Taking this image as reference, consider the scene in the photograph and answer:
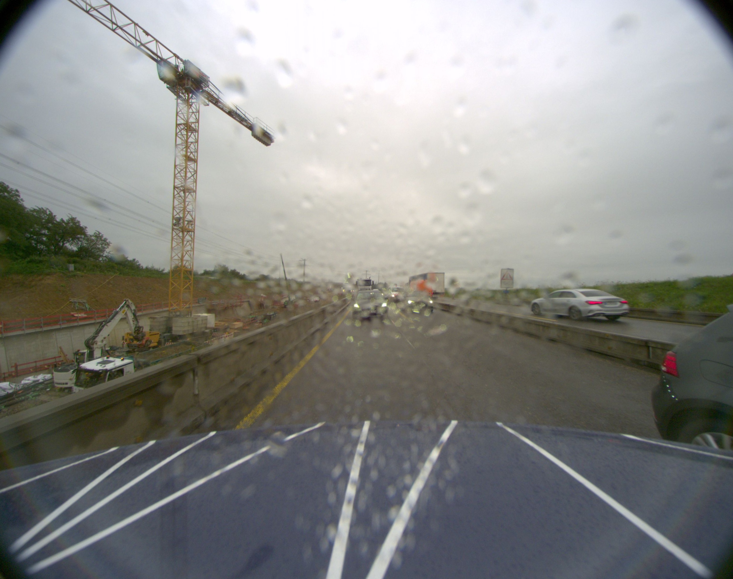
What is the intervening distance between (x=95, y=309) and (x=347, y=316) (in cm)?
4075

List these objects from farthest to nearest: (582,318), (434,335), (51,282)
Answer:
(51,282) > (582,318) > (434,335)

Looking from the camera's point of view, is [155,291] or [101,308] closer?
[101,308]

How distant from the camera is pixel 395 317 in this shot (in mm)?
14975

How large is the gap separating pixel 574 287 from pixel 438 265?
1541 centimetres

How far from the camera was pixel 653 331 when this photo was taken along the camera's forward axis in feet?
7.36

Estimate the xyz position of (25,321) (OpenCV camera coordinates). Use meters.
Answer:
(-36.33, 3.12, 27.27)

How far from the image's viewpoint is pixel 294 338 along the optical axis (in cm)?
710

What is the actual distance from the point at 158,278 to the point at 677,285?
7510 centimetres

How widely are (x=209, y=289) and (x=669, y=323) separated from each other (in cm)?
7619

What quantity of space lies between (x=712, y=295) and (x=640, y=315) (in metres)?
12.5

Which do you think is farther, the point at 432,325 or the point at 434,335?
the point at 432,325

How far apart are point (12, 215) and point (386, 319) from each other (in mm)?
62110

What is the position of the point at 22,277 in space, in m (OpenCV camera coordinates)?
(-48.61, -2.13, 36.22)

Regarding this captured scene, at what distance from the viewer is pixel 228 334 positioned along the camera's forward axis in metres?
34.4

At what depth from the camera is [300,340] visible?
765 centimetres

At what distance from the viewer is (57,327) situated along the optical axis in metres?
27.7

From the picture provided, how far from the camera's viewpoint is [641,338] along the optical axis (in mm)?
2327

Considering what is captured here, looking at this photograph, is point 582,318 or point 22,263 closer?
point 582,318

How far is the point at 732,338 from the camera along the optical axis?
180 cm

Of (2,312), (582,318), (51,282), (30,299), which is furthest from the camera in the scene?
(51,282)

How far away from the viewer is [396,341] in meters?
8.31

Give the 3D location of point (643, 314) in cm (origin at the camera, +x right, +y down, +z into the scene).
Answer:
(990, 79, 923)
